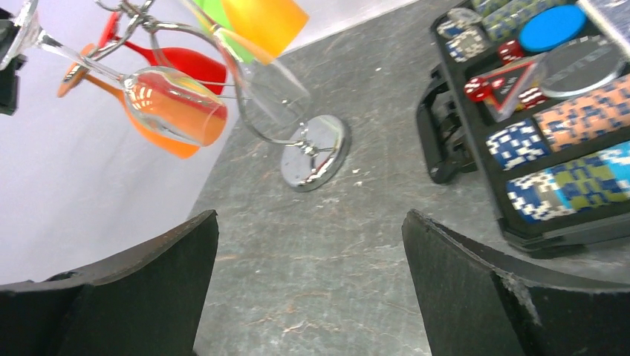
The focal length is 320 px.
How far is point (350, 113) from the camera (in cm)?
55.5
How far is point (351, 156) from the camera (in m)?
0.500
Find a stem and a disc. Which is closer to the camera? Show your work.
Stem: at (49, 44), depth ≈ 27.9 cm
Disc: at (309, 170), depth ≈ 52.7 cm
Compare the depths: 27.9 < 52.7
Closer: stem
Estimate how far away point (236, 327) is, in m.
0.492
